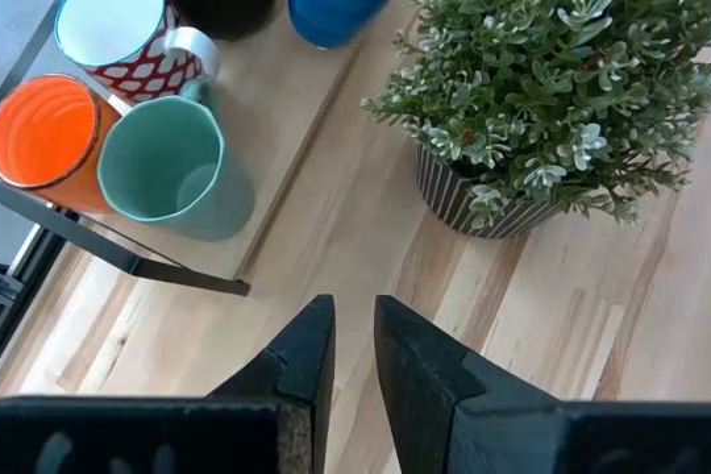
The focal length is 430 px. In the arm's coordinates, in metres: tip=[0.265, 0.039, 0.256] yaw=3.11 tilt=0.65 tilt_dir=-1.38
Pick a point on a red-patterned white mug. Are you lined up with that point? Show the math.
Red-patterned white mug: at (142, 54)
Spot straight below the gripper: (387, 349)
Offset right in the picture ~ -0.154 m
Offset up in the picture ~ 0.194 m
Picture right, in the arm's axes = (cos(yaw), sin(yaw)) = (cos(3.11), sin(3.11)) = (-1.000, 0.032)
Picture up, in the arm's axes = (-sin(yaw), cos(yaw)) = (-0.032, -1.000)
Move = offset right * picture right + offset up * picture up = -0.154 * (-1.000, 0.032) + 0.194 * (-0.032, -1.000) = (0.148, -0.199) m
Goal = tip + move = (0.265, 0.039) + (0.148, -0.199) = (0.413, -0.160) m
Distance to move = sqrt(0.148**2 + (-0.199)**2) = 0.248 m
Lined up (within 0.02 m)? 0.248 >= 0.02, so no
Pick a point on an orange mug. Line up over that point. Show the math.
Orange mug: at (52, 123)
Spot straight below the gripper: (387, 349)
Offset right in the picture ~ -0.230 m
Offset up in the picture ~ 0.157 m
Picture right, in the arm's axes = (cos(yaw), sin(yaw)) = (cos(3.11), sin(3.11)) = (-1.000, 0.032)
Picture up, in the arm's axes = (-sin(yaw), cos(yaw)) = (-0.032, -1.000)
Move = offset right * picture right + offset up * picture up = -0.230 * (-1.000, 0.032) + 0.157 * (-0.032, -1.000) = (0.225, -0.164) m
Goal = tip + move = (0.265, 0.039) + (0.225, -0.164) = (0.490, -0.125) m
Distance to move = sqrt(0.225**2 + (-0.164)**2) = 0.278 m
Lined up already (within 0.02 m)? 0.278 >= 0.02, so no
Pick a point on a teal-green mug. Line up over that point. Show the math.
Teal-green mug: at (175, 183)
Spot straight below the gripper: (387, 349)
Offset right in the picture ~ -0.167 m
Offset up in the picture ~ 0.134 m
Picture right, in the arm's axes = (cos(yaw), sin(yaw)) = (cos(3.11), sin(3.11)) = (-1.000, 0.032)
Picture up, in the arm's axes = (-sin(yaw), cos(yaw)) = (-0.032, -1.000)
Move = offset right * picture right + offset up * picture up = -0.167 * (-1.000, 0.032) + 0.134 * (-0.032, -1.000) = (0.163, -0.139) m
Goal = tip + move = (0.265, 0.039) + (0.163, -0.139) = (0.428, -0.100) m
Distance to move = sqrt(0.163**2 + (-0.139)**2) = 0.214 m
Lined up already (within 0.02 m)? 0.214 >= 0.02, so no
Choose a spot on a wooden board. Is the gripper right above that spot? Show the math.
Wooden board: at (594, 302)
Spot straight below the gripper: (387, 349)
Offset right in the picture ~ 0.170 m
Offset up in the picture ~ 0.035 m
Picture right, in the arm's axes = (cos(yaw), sin(yaw)) = (cos(3.11), sin(3.11)) = (-1.000, 0.032)
Picture up, in the arm's axes = (-sin(yaw), cos(yaw)) = (-0.032, -1.000)
Move = offset right * picture right + offset up * picture up = 0.170 * (-1.000, 0.032) + 0.035 * (-0.032, -1.000) = (-0.171, -0.030) m
Goal = tip + move = (0.265, 0.039) + (-0.171, -0.030) = (0.094, 0.009) m
Distance to move = sqrt((-0.171)**2 + (-0.030)**2) = 0.174 m
Lined up (within 0.02 m)? 0.174 >= 0.02, so no
